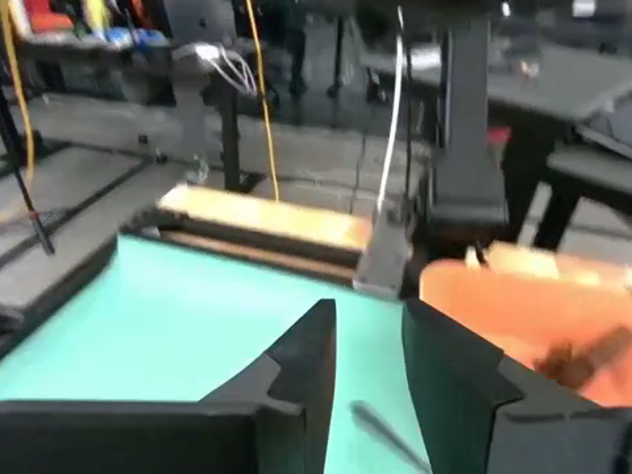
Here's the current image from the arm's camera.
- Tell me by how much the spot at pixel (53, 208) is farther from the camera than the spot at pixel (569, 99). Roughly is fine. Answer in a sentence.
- The camera's distance to the spot at pixel (53, 208) is greater than its distance to the spot at pixel (569, 99) by 1.4 metres.
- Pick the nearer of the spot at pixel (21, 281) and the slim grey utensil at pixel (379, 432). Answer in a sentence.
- Checking the spot at pixel (21, 281) against the slim grey utensil at pixel (379, 432), the one with less depth is the slim grey utensil at pixel (379, 432).
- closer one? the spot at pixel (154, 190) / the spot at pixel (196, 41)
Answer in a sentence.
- Out of the spot at pixel (154, 190) and the spot at pixel (196, 41), closest to the camera is the spot at pixel (196, 41).
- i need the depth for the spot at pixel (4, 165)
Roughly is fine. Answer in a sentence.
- The z-distance from the camera to the spot at pixel (4, 165) is 2.5 metres.
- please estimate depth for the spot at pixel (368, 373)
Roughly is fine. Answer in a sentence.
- Judging by eye, the spot at pixel (368, 373) is 0.4 metres from the camera.
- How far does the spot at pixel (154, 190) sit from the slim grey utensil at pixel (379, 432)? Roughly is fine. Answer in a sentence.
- From the slim grey utensil at pixel (379, 432) to the spot at pixel (154, 190) it is 2.3 metres.
